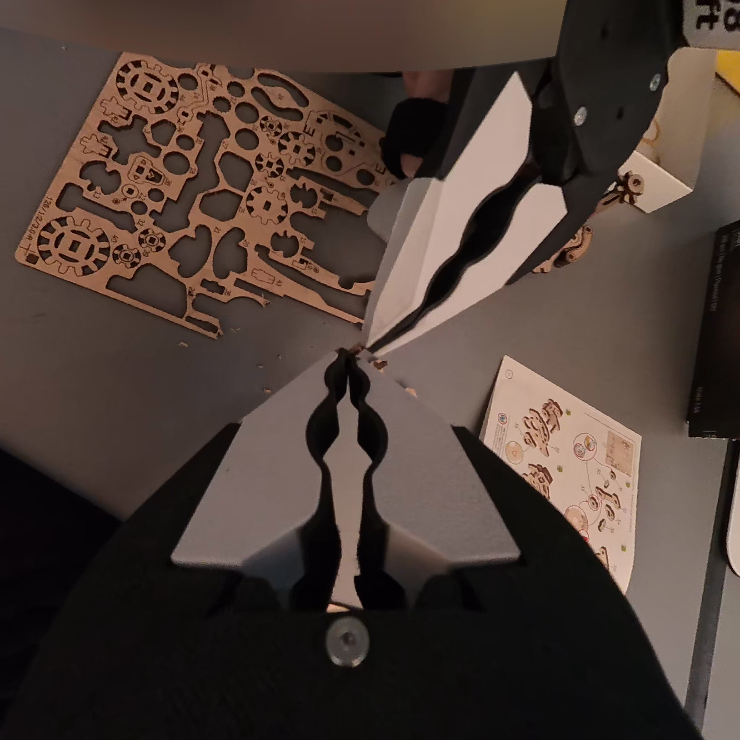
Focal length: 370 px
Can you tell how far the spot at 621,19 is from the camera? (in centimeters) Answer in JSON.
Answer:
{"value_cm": 13.4}
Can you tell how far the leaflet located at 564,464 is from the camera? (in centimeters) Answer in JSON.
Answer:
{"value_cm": 26.0}
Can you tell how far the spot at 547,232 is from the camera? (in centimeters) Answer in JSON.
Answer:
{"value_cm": 16.5}
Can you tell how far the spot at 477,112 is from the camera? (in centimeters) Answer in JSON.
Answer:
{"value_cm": 12.4}
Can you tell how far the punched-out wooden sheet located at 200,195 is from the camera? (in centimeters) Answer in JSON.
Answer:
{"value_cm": 20.1}
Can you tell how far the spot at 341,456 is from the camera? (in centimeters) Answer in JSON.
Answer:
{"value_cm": 21.4}
